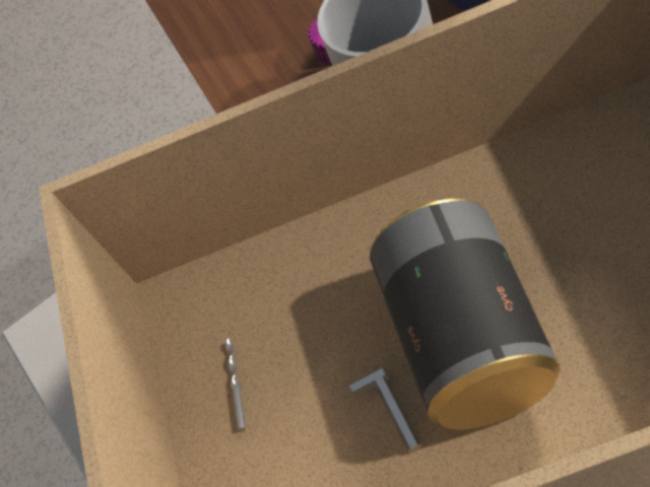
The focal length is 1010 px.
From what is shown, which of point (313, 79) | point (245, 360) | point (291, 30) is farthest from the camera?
point (291, 30)

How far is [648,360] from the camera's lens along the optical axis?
1.839ft

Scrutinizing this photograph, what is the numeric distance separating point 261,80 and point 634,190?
278 millimetres

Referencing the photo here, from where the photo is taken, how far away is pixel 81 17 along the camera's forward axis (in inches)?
84.63

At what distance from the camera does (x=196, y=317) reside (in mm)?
650

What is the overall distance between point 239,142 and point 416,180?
0.13 metres

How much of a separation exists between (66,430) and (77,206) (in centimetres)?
14.8

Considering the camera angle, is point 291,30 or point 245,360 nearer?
point 245,360

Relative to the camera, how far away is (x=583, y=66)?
0.62 meters

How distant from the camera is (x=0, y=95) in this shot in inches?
82.61

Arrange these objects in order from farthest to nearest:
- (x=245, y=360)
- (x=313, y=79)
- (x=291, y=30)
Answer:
(x=291, y=30) > (x=245, y=360) > (x=313, y=79)

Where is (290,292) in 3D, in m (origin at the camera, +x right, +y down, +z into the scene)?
(-0.022, 0.031, 0.641)

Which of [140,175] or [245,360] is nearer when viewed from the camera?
[140,175]

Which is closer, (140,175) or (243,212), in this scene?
(140,175)

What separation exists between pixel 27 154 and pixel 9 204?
0.11 metres

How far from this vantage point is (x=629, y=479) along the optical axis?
45.8cm

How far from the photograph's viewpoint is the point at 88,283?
57.7 cm

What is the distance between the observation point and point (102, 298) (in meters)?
0.59

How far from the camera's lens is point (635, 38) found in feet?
2.01

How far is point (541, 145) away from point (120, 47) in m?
1.57

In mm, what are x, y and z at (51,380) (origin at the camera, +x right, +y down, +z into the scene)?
(-178, 89, 659)

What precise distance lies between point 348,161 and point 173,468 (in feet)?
0.70

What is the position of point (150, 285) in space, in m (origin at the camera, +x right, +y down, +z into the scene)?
(-0.115, 0.028, 0.671)
